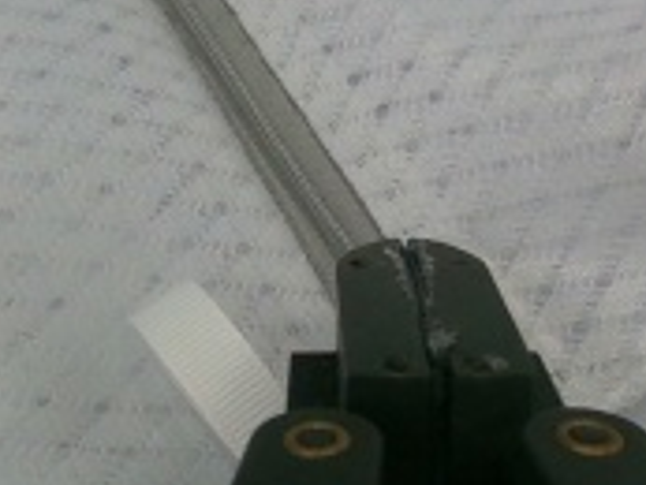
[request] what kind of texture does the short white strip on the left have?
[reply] fine ridges running across it
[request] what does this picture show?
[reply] it shows a black gripper over pale mesh-like fabric, with its jaws at a grey zipper-like strip.
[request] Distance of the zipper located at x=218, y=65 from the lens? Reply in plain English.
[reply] The zipper located at x=218, y=65 appears at a camera distance of 12.8 centimetres.
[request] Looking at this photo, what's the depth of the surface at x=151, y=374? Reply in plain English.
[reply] The surface at x=151, y=374 has a depth from the camera of 9.7 centimetres.
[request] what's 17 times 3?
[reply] 51
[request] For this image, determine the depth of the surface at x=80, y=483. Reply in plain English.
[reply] The distance between the camera and the surface at x=80, y=483 comes out to 9.0 centimetres.
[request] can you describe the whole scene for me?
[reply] a pale, textured fabric with tiny holes fills the background, and a grey zipper-like strip runs diagonally down from the top left. a black gripper with two brass-coloured rings is at the bottom, its jaws at the lower end of the strip. a short white ribbed strip sticks out to the left of the gripper.
